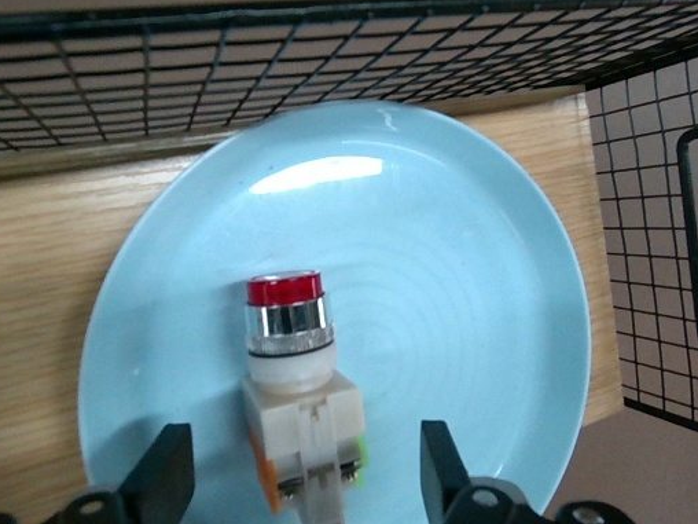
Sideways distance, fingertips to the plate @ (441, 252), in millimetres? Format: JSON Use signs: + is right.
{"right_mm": 50}
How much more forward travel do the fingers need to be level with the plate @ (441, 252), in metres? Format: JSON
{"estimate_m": 0.053}
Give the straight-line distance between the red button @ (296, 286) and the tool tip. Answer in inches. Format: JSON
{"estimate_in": 1.9}
